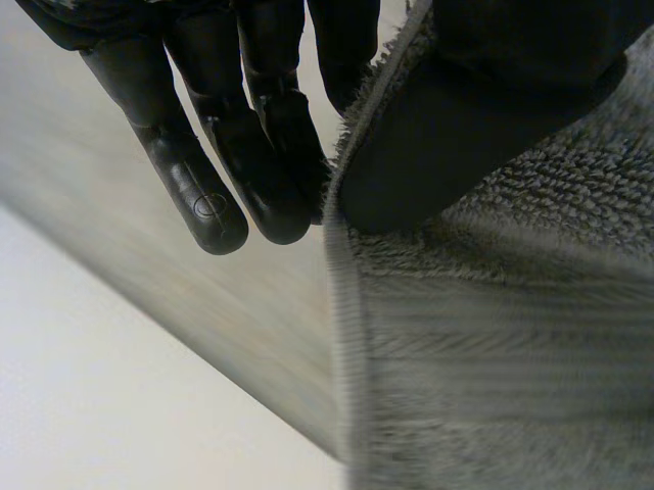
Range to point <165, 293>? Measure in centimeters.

about 59.5 centimetres

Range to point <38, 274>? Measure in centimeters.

about 57.4 centimetres

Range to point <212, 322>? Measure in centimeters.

about 59.2 centimetres

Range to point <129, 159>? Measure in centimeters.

about 59.7 centimetres

